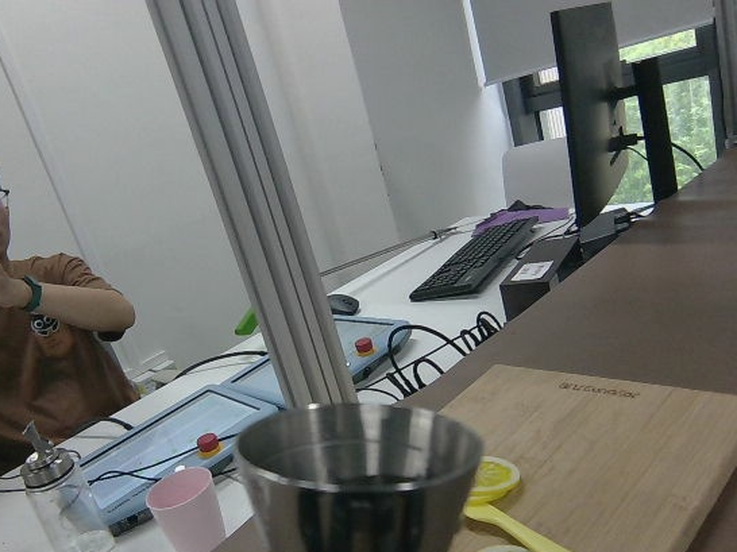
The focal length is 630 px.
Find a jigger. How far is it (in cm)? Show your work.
Pixel: (357, 489)
Opposite edges: (258, 525), (458, 525)
Apparent size = 458 − 258 = 200 px
Real size ≈ 4.0 cm
Distance from the camera = focal length × real size / apparent size = 630 × 4.0 / 200 = 12.6 cm
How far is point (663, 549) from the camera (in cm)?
37.5
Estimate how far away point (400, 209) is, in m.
2.529
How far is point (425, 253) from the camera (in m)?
1.620
